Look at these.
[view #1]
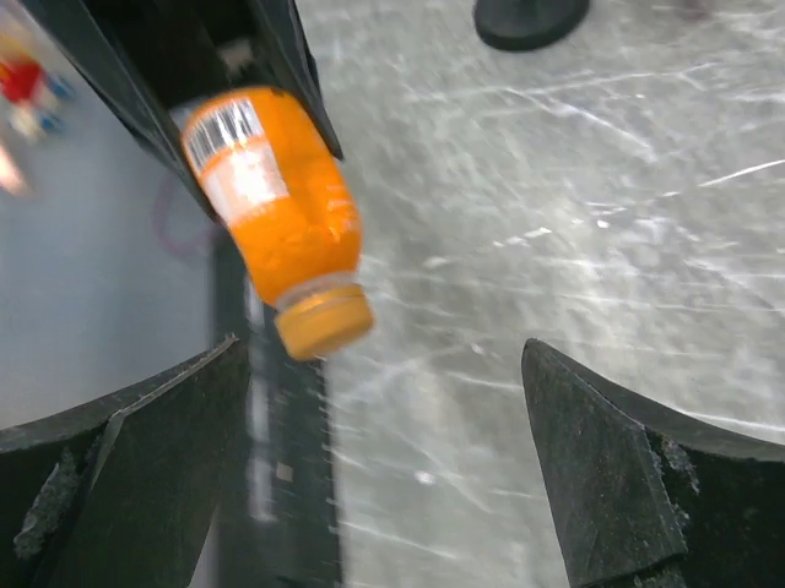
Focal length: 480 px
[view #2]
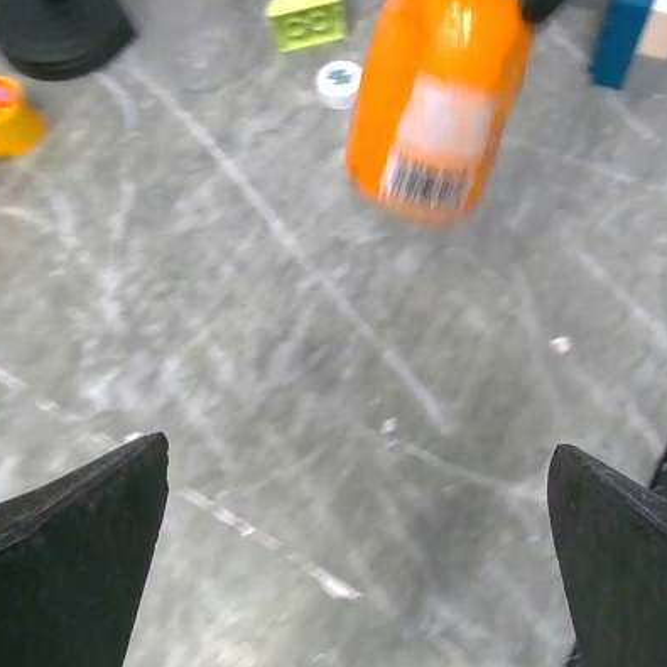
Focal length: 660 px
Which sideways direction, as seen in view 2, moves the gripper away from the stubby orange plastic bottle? Left
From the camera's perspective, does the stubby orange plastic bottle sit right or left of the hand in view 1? Left
